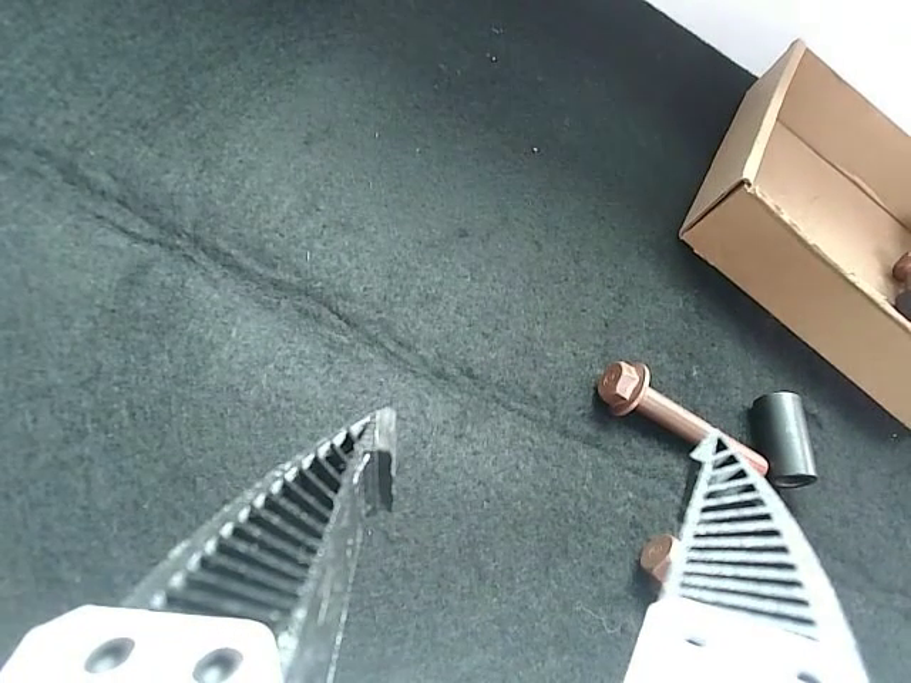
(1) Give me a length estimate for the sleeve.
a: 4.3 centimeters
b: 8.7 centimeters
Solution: a
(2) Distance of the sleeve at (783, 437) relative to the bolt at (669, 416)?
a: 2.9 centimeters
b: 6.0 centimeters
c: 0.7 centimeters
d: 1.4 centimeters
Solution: b
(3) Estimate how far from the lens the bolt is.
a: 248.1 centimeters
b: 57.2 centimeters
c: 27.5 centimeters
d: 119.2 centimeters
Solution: c
